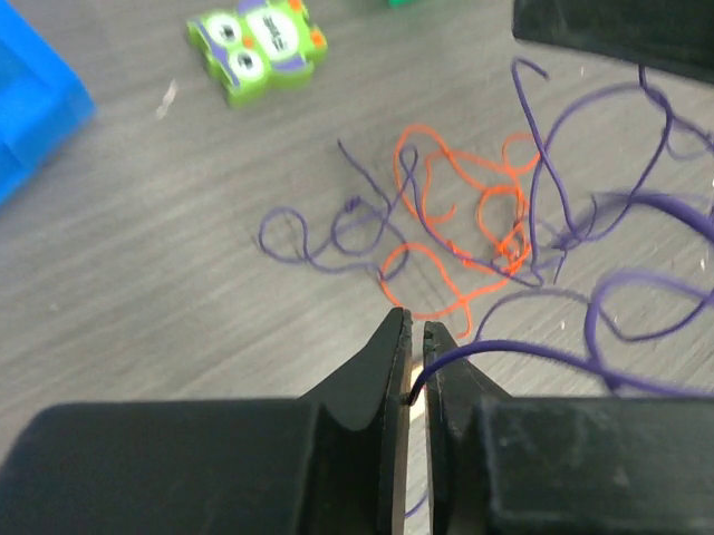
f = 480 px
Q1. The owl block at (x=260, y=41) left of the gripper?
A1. yes

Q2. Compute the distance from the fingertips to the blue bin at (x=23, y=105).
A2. 194 millimetres

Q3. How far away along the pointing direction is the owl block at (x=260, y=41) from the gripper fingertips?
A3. 202 millimetres

